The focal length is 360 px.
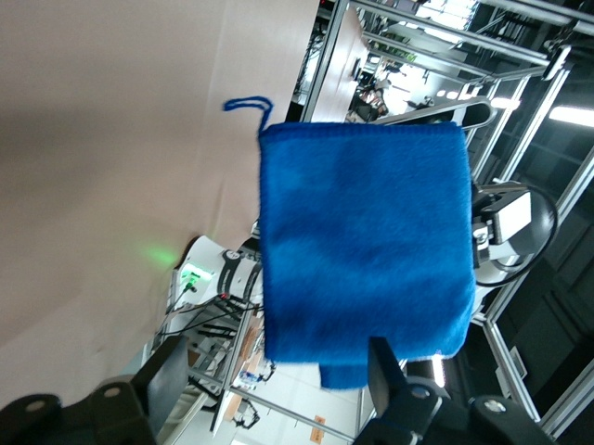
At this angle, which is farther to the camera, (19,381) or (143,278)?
(143,278)

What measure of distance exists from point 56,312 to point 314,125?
0.574 meters

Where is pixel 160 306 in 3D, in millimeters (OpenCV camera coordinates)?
(-370, 212, 948)

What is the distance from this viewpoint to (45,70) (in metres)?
0.392

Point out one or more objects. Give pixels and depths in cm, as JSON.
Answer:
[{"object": "towel", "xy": [361, 250], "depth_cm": 17.3}]

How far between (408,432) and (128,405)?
79 mm

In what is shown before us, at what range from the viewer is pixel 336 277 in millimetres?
173

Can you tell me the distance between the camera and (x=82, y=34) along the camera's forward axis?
418 millimetres

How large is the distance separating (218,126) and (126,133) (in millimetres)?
353

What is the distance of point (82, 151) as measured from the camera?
1.592 ft

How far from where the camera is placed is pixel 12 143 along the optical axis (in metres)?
0.385

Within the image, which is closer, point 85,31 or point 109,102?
point 85,31

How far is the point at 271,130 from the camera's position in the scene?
0.553 feet

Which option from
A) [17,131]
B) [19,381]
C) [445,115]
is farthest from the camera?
[19,381]

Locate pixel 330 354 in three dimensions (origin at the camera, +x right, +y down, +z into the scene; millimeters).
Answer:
(15, 63, 175)

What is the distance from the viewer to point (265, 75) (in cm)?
108.6

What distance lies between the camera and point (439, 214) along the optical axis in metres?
0.179

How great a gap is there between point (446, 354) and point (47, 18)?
479 mm
